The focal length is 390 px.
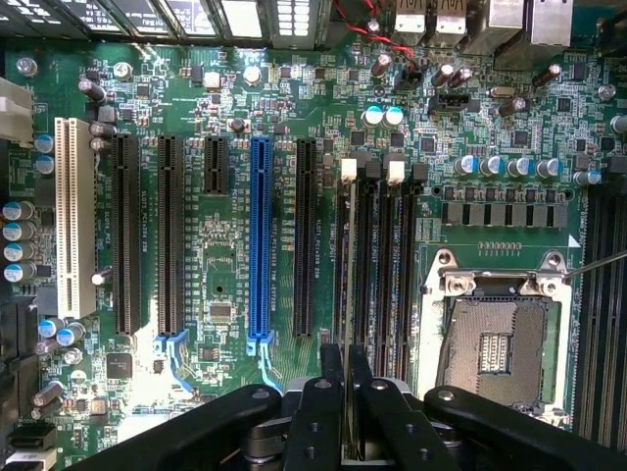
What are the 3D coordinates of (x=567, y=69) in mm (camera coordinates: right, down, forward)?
(123, -82, 183)

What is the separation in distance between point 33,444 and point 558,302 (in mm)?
259

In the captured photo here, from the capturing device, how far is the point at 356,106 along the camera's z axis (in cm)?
18.0

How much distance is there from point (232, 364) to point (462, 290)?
11.6cm

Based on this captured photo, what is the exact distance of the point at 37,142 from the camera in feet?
0.55

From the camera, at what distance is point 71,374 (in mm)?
181

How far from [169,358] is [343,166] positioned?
4.45 inches

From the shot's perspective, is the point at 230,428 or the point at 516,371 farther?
the point at 516,371

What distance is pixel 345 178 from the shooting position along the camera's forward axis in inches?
6.50

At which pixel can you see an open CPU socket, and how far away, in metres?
(500, 334), 0.188 metres

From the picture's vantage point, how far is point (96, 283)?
168 mm

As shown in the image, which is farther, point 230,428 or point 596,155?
point 596,155

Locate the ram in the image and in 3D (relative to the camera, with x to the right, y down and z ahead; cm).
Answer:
(346, 276), at (1.6, 1.7, 18.3)

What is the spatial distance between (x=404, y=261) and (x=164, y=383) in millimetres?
129

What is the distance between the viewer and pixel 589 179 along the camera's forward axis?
0.590 feet

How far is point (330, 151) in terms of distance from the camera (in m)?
0.18

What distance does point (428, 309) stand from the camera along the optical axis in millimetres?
186

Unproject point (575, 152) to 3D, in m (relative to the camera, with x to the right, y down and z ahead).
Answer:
(0.128, -0.043, 0.186)

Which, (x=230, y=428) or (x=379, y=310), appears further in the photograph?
(x=379, y=310)
